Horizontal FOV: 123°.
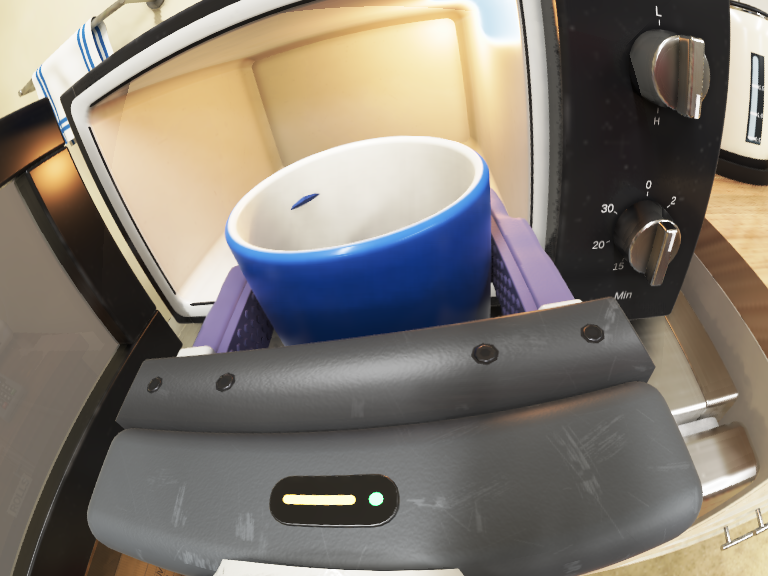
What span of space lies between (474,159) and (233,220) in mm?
72

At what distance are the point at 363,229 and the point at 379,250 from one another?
83 mm

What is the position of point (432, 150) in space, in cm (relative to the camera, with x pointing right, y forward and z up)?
(1.7, 11.9, 4.9)

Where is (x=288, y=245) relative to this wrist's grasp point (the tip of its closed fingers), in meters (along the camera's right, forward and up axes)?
(-0.033, -0.017, -0.011)

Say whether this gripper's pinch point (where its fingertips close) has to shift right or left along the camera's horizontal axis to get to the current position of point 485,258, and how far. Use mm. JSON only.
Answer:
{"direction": "right", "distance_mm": 31}

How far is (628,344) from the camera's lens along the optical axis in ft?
0.17

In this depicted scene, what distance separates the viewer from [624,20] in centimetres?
10.7

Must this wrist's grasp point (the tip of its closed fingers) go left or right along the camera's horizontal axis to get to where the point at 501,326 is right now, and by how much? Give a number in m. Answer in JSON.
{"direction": "right", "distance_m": 0.025}

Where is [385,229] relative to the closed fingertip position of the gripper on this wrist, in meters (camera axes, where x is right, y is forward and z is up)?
(0.004, 0.003, -0.002)

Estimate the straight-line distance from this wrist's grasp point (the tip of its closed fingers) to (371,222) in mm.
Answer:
2

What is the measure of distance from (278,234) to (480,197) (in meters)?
0.08

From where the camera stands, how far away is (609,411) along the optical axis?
4.5 centimetres

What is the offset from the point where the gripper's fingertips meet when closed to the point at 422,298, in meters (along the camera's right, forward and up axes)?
(0.012, -0.067, -0.030)

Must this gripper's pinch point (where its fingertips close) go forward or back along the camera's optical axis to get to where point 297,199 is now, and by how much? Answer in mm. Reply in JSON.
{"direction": "back", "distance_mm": 19}

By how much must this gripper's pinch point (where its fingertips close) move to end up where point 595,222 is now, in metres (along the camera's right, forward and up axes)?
(0.125, 0.030, 0.011)

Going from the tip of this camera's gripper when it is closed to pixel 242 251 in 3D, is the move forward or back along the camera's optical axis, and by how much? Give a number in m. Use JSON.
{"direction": "back", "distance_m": 0.069}

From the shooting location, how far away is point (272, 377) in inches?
2.55

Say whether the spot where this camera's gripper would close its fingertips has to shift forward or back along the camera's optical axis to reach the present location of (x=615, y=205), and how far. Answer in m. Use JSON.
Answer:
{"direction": "forward", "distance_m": 0.021}

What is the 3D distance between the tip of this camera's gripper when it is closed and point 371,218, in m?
0.003

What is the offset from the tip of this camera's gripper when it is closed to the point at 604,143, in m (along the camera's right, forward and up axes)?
(0.117, 0.000, 0.047)
